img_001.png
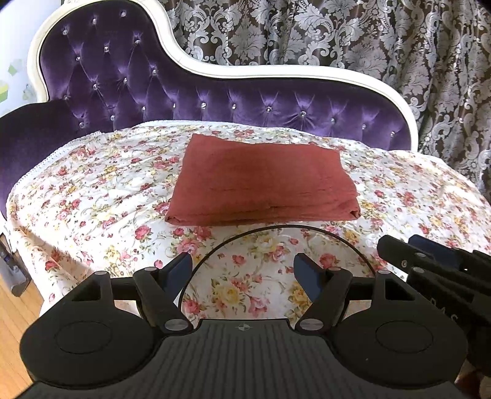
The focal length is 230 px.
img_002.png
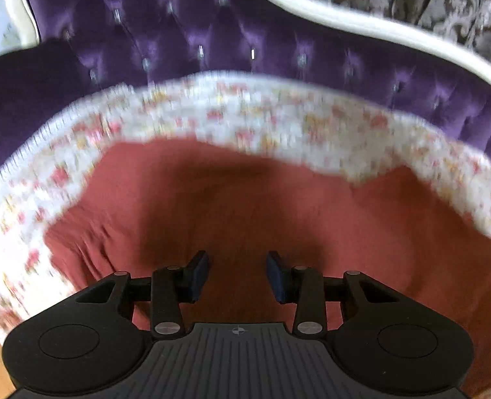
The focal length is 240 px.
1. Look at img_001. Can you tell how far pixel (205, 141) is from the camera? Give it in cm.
43.5
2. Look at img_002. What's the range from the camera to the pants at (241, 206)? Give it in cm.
17.6
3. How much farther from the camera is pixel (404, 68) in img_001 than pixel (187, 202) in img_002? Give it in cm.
31.6
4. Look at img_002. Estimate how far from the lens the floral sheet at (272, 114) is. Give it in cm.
31.3
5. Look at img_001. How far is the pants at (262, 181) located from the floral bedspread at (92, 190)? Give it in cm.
30.5
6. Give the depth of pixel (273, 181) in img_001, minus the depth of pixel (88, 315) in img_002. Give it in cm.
28.5
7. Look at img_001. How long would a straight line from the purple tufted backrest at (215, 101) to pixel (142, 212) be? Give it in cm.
43.1
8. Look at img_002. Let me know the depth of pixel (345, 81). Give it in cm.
38.4
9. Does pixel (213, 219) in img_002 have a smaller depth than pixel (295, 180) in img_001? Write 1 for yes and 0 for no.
1
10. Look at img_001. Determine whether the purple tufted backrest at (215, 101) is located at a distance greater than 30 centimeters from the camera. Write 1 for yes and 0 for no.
1
